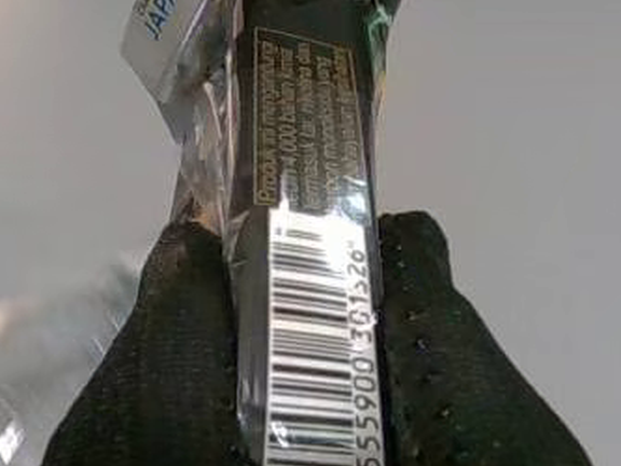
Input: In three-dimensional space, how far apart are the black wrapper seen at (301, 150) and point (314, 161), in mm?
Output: Approximately 2 mm.
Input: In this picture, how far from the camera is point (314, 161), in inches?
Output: Approximately 3.2 in.
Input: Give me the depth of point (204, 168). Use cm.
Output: Approximately 9.0 cm.
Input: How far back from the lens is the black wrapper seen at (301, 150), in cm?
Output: Approximately 8.1 cm.
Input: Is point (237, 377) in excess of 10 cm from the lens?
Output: No.
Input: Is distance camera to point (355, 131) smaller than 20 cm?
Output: Yes.
